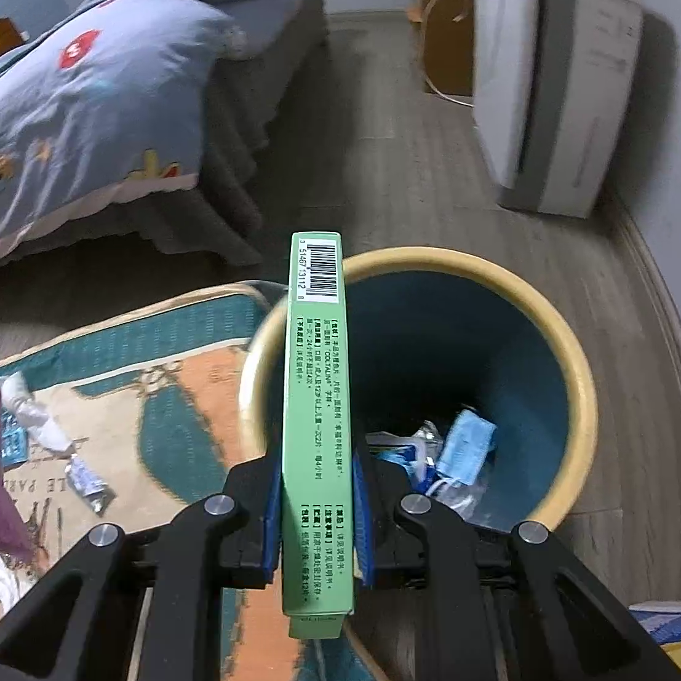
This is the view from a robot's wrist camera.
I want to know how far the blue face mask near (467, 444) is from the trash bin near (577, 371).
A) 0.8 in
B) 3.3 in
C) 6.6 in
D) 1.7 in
C) 6.6 in
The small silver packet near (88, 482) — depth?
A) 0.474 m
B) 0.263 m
B) 0.263 m
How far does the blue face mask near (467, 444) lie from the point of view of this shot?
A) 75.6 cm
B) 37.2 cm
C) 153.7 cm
B) 37.2 cm
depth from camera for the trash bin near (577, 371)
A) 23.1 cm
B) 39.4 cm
A) 23.1 cm
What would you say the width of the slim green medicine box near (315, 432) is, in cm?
1.9 cm
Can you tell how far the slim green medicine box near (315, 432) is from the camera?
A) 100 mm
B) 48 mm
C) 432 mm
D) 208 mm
A) 100 mm
